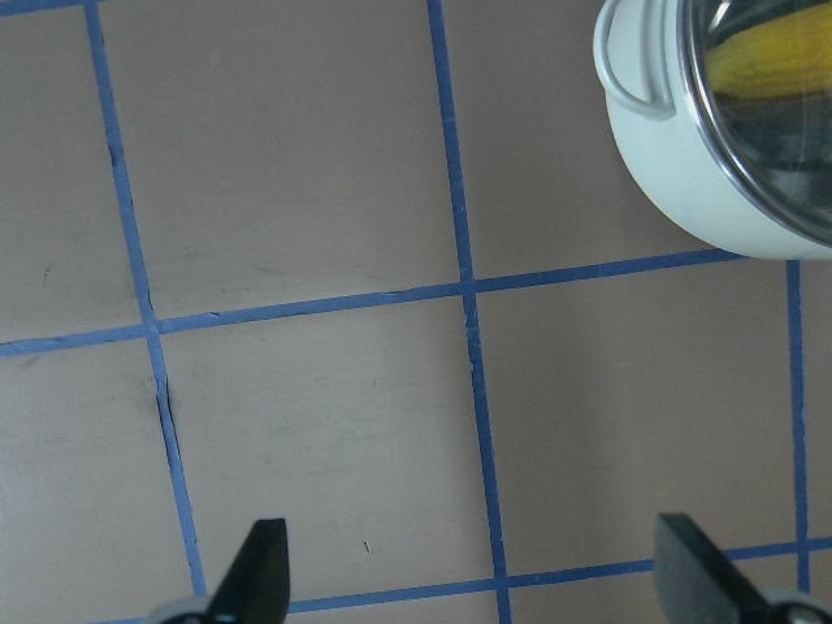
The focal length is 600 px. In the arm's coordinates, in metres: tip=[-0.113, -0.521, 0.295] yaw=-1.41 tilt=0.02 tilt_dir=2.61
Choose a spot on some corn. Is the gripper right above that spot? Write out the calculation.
Corn: pixel (781, 57)
Spot straight below the gripper: (442, 341)
Gap right in the picture ≈ 0.200 m
Gap up in the picture ≈ 0.182 m
Picture right, in the arm's axes = (cos(yaw), sin(yaw)) = (cos(-1.41), sin(-1.41)) = (0.160, -0.987)
Picture up, in the arm's axes = (-sin(yaw), cos(yaw)) = (0.987, 0.160)
Move = gap right * picture right + gap up * picture up = 0.200 * (0.160, -0.987) + 0.182 * (0.987, 0.160) = (0.212, -0.168) m
New position = tip + move = (-0.113, -0.521) + (0.212, -0.168) = (0.099, -0.689) m
Distance to move = sqrt(0.212^2 + (-0.168)^2) = 0.270 m
Lined up (within 0.02 m)? 0.270 >= 0.02, so no
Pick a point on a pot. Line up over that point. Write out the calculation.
Pot: pixel (692, 96)
Spot straight below the gripper: (442, 341)
Gap right in the picture ≈ 0.120 m
Gap up in the picture ≈ 0.146 m
Picture right, in the arm's axes = (cos(yaw), sin(yaw)) = (cos(-1.41), sin(-1.41)) = (0.160, -0.987)
Picture up, in the arm's axes = (-sin(yaw), cos(yaw)) = (0.987, 0.160)
Move = gap right * picture right + gap up * picture up = 0.120 * (0.160, -0.987) + 0.146 * (0.987, 0.160) = (0.163, -0.095) m
New position = tip + move = (-0.113, -0.521) + (0.163, -0.095) = (0.050, -0.616) m
Distance to move = sqrt(0.163^2 + (-0.095)^2) = 0.189 m
Lined up before the move (within 0.02 m)? 0.189 >= 0.02, so no
